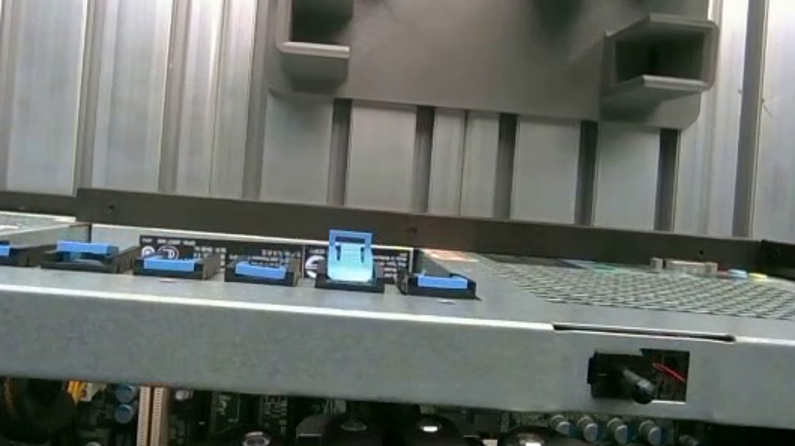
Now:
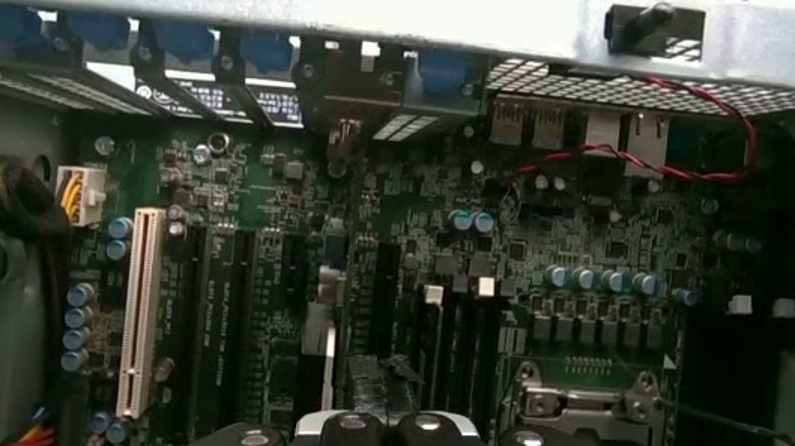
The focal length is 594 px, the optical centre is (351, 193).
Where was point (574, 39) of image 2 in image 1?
[556, 386]
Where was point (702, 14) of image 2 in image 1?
[686, 354]
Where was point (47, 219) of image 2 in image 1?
[54, 417]
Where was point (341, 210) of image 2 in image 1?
hidden
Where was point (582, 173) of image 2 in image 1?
hidden
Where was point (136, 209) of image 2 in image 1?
hidden
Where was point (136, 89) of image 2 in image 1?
hidden
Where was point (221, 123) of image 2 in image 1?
hidden
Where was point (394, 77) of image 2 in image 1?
hidden
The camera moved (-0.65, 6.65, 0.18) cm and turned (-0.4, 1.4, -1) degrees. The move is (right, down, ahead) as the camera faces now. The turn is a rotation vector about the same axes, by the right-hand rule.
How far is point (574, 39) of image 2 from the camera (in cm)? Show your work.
Match in image 1: (556, 386)
Lens distortion: small
Without the rotation = (556, 386) rotated by (0.4, -1.4, 1) degrees = (536, 383)
Disparity in y = 383 - 39 = 344 px
Pixels from centre = 383 - 193 = 190 px
Depth = (focal length · move down - pixels from centre · move ahead) / disparity = (594 · 6.65 - 190 · 0.18) / 344 = (3950.1 - 34.2) / 344 = 3915.9 / 344 = 11.4 cm
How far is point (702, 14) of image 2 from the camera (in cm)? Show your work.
Match in image 1: (686, 354)
Lens distortion: small
Without the rotation = (686, 354) rotated by (0.4, -1.4, 1) degrees = (664, 353)
Disparity in y = 353 - 14 = 339 px
Pixels from centre = 353 - 193 = 160 px
Depth = (focal length · move down - pixels from centre · move ahead) / disparity = (594 · 6.65 - 160 · 0.18) / 339 = (3950.1 - 28.8) / 339 = 3921.3 / 339 = 11.6 cm
